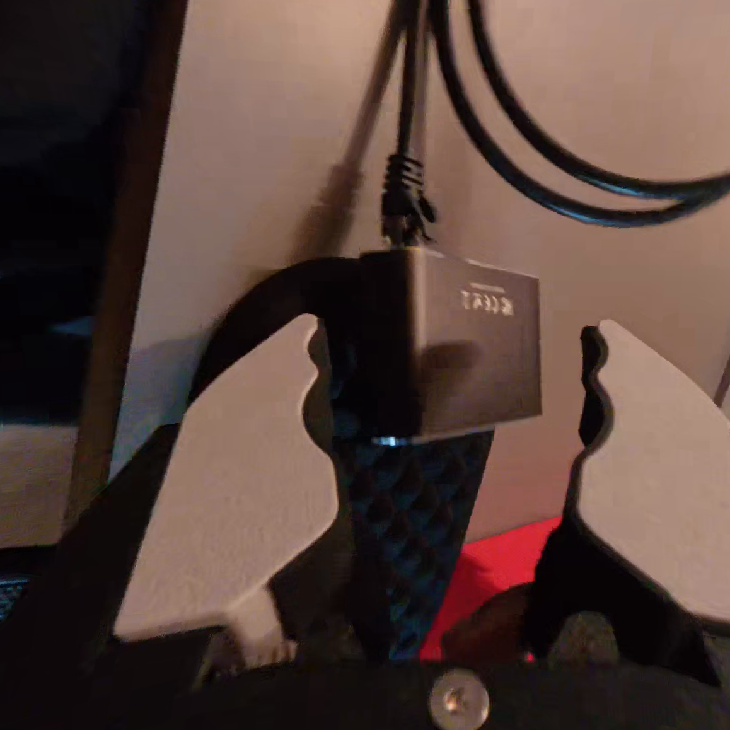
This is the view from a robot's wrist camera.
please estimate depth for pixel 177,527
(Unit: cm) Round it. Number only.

8

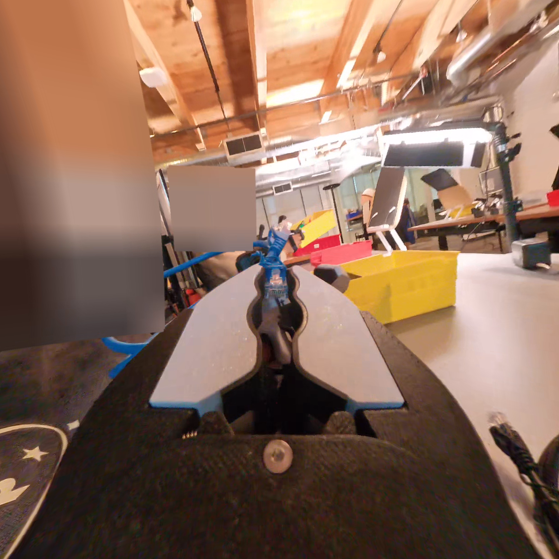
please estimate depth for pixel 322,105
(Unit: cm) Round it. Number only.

471

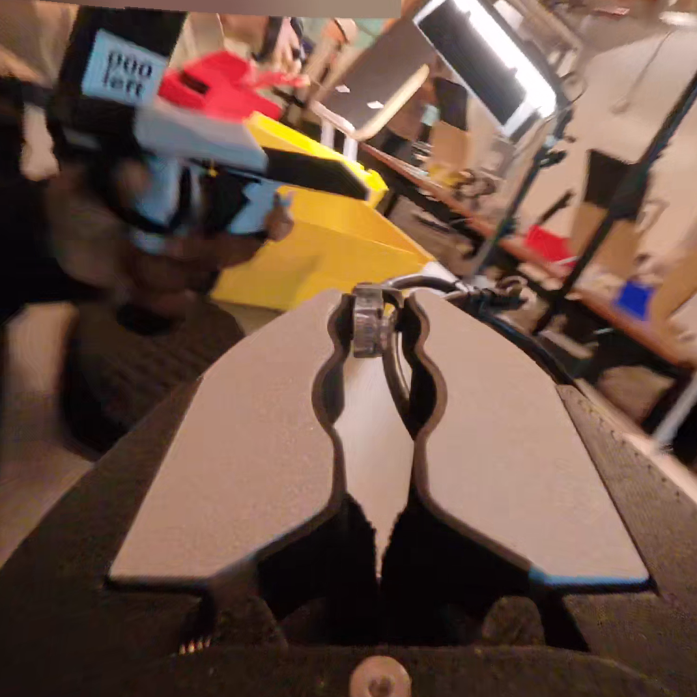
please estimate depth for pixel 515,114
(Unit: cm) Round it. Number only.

86

